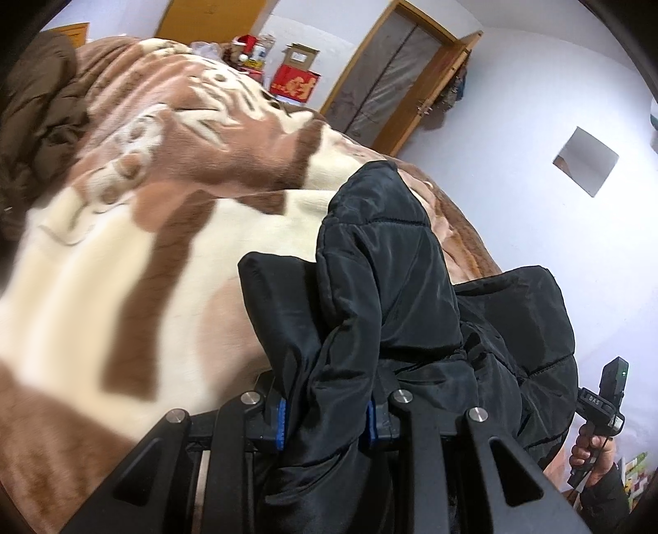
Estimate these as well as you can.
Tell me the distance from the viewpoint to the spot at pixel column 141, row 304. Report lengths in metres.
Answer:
0.232 m
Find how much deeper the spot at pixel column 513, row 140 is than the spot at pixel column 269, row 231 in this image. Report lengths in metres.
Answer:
0.818 m
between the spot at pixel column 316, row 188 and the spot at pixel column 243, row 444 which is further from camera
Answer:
the spot at pixel column 316, row 188
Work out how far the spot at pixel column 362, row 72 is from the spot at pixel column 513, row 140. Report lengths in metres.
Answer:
1.760 m
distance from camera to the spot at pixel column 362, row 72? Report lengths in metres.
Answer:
2.006 m
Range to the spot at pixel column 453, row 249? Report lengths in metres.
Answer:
0.712 m
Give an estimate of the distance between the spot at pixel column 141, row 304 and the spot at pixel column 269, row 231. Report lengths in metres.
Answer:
0.223 m
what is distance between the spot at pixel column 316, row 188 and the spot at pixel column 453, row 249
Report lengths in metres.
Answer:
0.483 m
